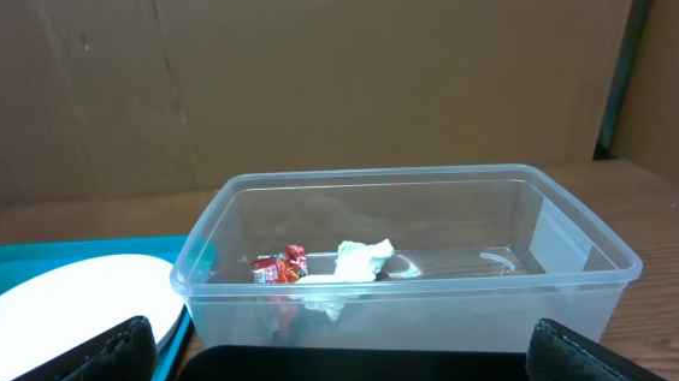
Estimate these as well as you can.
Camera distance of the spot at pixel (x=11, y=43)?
50.5 centimetres
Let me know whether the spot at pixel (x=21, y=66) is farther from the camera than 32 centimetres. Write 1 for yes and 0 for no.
1
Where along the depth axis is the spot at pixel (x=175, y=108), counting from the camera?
55.4 centimetres
